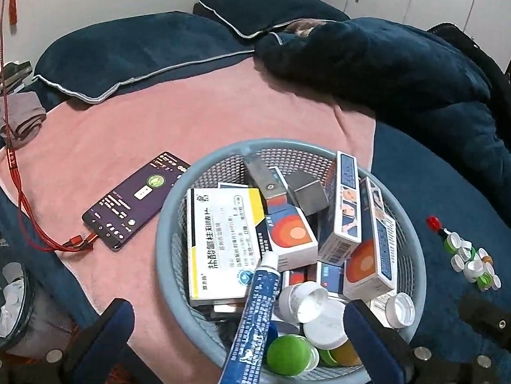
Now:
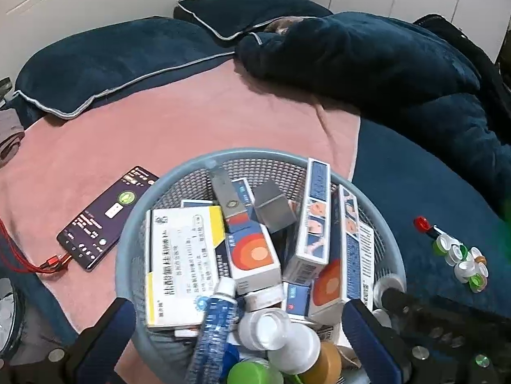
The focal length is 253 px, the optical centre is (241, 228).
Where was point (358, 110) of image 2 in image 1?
[373, 113]
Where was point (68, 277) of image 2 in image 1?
[92, 257]
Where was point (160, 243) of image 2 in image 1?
[202, 219]
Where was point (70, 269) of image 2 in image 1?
[96, 249]
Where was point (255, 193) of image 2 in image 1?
[287, 180]
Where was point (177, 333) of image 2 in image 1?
[216, 308]
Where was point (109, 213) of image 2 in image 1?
[138, 195]
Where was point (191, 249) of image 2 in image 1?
[233, 226]
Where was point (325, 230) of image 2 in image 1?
[357, 214]
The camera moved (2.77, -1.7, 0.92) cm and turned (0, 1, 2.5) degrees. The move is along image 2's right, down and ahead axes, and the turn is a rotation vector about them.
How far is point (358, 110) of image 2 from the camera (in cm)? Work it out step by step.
Match in image 1: (373, 113)
Lens distortion: too large to triangulate
Depth ≈ 57.9 cm
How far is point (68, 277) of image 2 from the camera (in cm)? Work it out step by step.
Match in image 1: (92, 257)
Lens distortion: too large to triangulate
Depth ≈ 23.6 cm
